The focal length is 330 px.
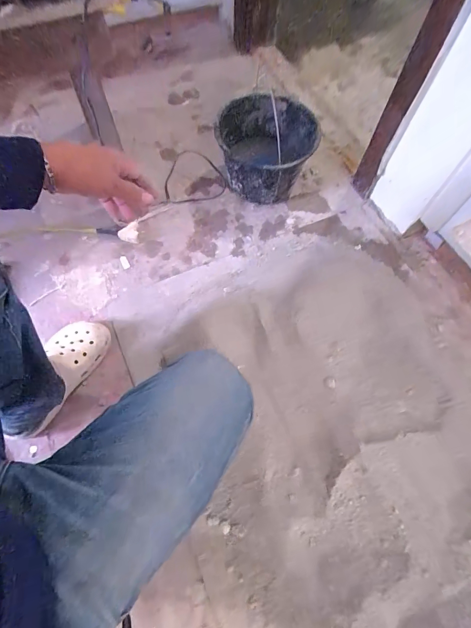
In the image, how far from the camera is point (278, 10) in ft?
4.168

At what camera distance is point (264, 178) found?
2.655 ft

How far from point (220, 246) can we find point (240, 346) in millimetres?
304

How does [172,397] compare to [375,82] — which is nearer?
[172,397]

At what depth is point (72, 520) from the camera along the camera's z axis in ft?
1.079

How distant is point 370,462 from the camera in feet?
1.956

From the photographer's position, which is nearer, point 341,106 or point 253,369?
point 253,369

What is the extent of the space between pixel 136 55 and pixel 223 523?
62.85 inches

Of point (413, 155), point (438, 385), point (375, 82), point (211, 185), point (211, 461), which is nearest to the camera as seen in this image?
point (211, 461)

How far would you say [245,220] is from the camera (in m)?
0.916

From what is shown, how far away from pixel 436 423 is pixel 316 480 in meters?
0.265

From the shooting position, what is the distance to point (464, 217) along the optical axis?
794 millimetres

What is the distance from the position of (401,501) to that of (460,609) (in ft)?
0.511

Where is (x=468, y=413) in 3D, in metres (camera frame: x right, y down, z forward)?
(0.445, 0.190, 0.628)

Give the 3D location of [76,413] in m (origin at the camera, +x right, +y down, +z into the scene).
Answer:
(-0.333, 0.208, 0.690)

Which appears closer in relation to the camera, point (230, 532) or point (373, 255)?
point (230, 532)

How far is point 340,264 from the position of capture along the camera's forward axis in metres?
0.757

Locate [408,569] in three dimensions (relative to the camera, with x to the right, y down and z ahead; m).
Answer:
(0.283, 0.419, 0.539)

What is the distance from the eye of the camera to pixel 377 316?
738mm

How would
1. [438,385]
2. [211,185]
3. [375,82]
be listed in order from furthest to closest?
[375,82], [211,185], [438,385]

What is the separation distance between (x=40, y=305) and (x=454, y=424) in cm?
93.3

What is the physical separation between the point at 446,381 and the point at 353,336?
0.199 metres

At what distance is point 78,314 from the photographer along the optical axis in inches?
30.79
